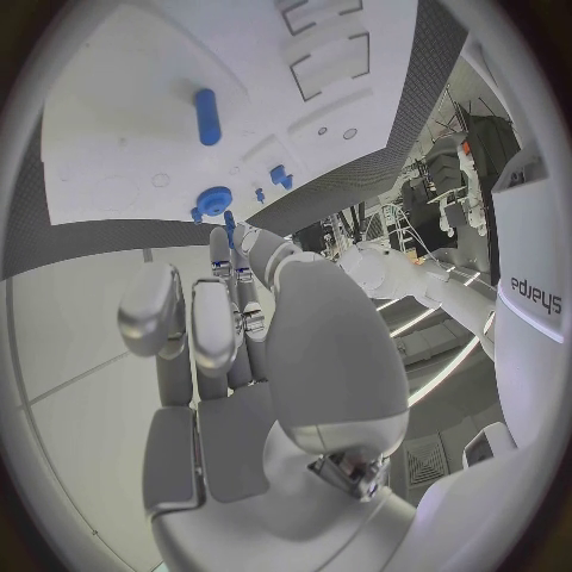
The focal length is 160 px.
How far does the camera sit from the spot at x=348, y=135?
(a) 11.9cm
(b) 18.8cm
(b)
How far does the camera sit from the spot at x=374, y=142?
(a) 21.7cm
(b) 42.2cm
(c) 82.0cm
(a)
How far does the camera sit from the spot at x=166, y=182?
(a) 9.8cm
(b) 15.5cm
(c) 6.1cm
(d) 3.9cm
(b)
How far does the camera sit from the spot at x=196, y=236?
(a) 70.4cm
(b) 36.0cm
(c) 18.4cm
(b)
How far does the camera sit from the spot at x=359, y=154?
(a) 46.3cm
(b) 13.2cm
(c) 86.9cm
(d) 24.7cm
(d)
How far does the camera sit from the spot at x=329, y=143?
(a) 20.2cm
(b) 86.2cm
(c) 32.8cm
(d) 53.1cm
(a)
